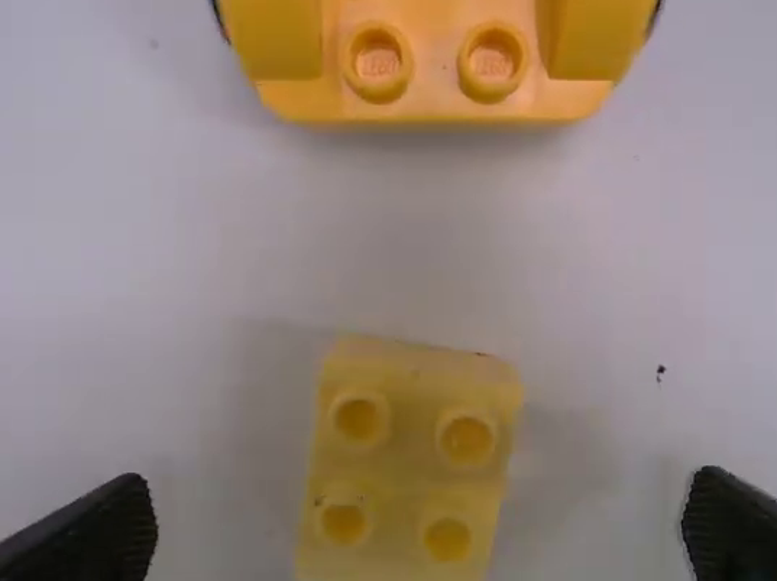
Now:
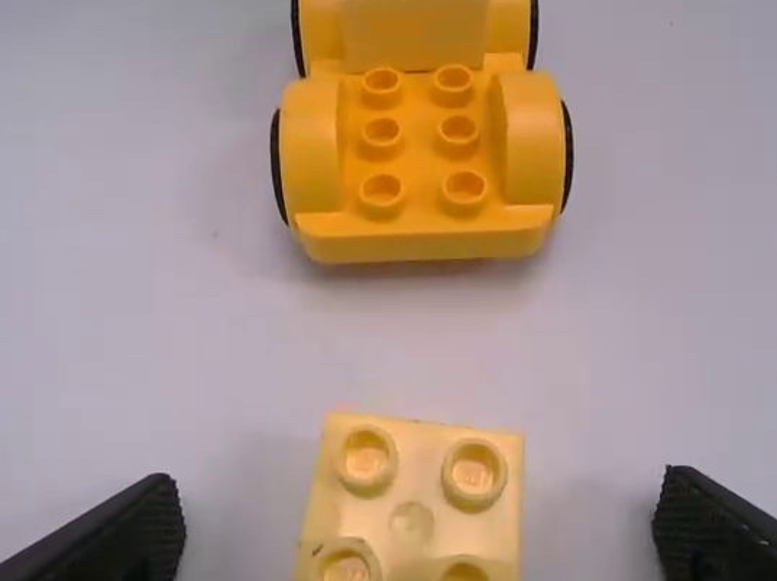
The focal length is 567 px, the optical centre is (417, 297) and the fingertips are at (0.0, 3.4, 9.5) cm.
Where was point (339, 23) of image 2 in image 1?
out of view
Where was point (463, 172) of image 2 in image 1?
[495, 27]
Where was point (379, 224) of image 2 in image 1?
[372, 104]
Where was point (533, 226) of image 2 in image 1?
[581, 114]
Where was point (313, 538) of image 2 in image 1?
[314, 490]
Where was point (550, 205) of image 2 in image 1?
[610, 81]
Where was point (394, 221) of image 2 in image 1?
[392, 101]
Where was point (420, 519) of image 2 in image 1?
[415, 478]
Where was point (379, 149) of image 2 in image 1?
out of view
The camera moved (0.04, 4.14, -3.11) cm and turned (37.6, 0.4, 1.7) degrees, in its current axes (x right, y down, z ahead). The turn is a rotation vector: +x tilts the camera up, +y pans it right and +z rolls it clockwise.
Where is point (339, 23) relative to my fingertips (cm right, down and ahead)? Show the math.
In image 1: out of view, so can't triangulate
Depth by eye ≈ 13.2 cm
Right of the camera = (x - centre x) · depth / focal length = (339 - 417) · 13.2 / 567 = -1.8 cm
Down from the camera = (y - centre y) · depth / focal length = (23 - 297) · 13.2 / 567 = -6.4 cm
Offset = (right, down, depth) - fingertips = (-1.8, -6.4, 13.2) - (0.0, 3.4, 9.5) = (-1.8, -9.8, 3.7) cm
Between the fingers? no
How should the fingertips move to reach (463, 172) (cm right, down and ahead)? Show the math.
In image 1: (495, 27)
Lens distortion: small
With the camera's turn undone = (495, 27) rotated by (-37.6, -0.4, -1.7) degrees = (483, 417)
Shift in y = 417 - 172 = 245 px
Pixels from centre = 417 - 297 = 120 px
Depth = (focal length · move down - pixels from centre · move ahead) / shift = (567 · 4.14 - 120 · (-3.11)) / 245 = (2347.38 - (-373.2)) / 245 = 2720.58 / 245 = 11.1 cm
Right of the camera = (x - centre x) · depth / focal length = (463 - 417) · 11.1 / 567 = 0.9 cm
Down from the camera = (y - centre y) · depth / focal length = (172 - 297) · 11.1 / 567 = -2.4 cm
Offset = (right, down, depth) - fingertips = (0.9, -2.4, 11.1) - (0.0, 3.4, 9.5) = (0.9, -5.8, 1.6) cm
Between the fingers? no
